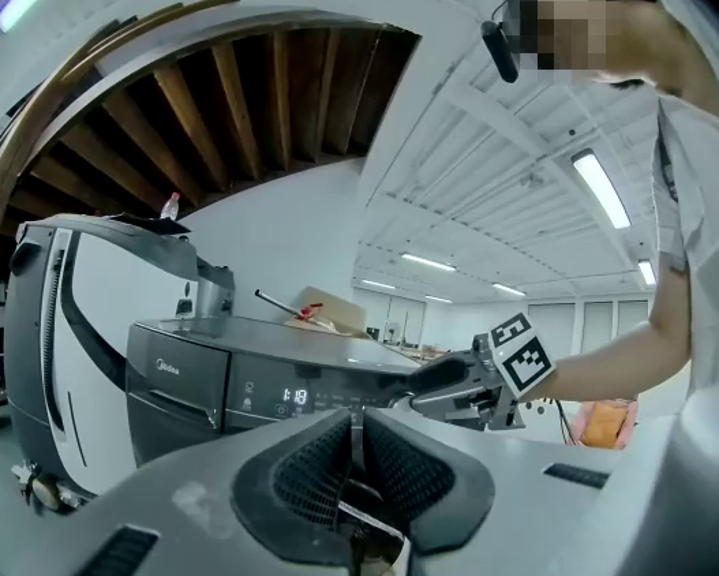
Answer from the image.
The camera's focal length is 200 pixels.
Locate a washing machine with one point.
x=227, y=384
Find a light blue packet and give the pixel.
can't see any light blue packet
